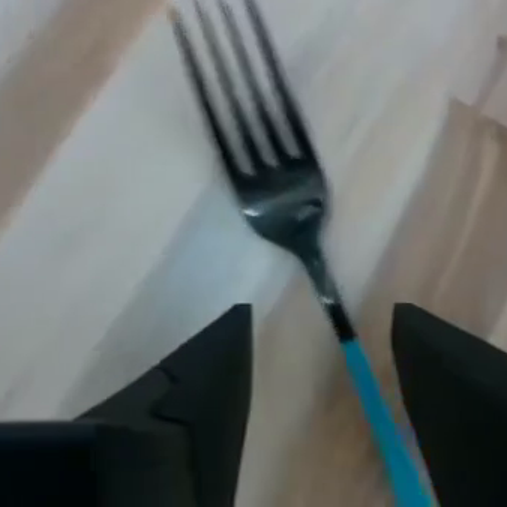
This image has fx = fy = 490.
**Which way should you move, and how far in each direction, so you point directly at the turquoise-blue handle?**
right 2.2 cm; down 4.7 cm

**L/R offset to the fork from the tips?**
left 1.0 cm

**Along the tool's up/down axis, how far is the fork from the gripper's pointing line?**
up 2.3 cm

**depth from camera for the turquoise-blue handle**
12.6 cm

